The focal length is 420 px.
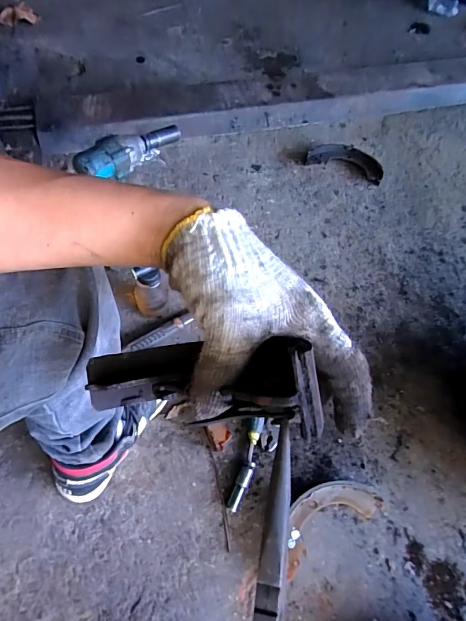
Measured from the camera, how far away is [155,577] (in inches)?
23.82

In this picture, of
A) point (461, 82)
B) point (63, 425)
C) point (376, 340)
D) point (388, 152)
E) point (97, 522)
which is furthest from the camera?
point (461, 82)

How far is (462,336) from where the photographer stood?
2.743 ft

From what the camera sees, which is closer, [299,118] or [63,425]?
[63,425]

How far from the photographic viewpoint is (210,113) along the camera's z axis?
1146 mm

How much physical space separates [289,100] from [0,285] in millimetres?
1131

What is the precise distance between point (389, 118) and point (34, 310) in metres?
1.235

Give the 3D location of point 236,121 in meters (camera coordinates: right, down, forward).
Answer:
(0.009, -0.526, 1.156)

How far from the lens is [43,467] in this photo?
0.671m

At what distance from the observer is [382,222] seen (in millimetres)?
996

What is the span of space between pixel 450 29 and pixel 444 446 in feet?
4.815

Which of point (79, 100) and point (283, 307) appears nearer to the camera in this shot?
point (283, 307)

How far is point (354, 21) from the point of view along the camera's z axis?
1513mm

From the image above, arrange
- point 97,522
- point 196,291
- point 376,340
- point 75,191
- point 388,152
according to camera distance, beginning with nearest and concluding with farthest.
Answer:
1. point 196,291
2. point 75,191
3. point 97,522
4. point 376,340
5. point 388,152

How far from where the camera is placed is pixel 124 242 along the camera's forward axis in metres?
0.250

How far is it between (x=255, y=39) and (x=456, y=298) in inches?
45.85

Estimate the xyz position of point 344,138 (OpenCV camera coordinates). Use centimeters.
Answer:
(31.6, -48.8, 117.8)

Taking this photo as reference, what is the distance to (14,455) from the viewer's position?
0.684 meters

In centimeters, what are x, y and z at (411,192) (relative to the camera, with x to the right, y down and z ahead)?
(45.4, -30.0, 105.3)

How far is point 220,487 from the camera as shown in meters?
0.672

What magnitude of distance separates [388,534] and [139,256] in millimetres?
623

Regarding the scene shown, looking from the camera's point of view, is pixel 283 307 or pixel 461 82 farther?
pixel 461 82

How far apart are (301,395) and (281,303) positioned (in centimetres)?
5.8
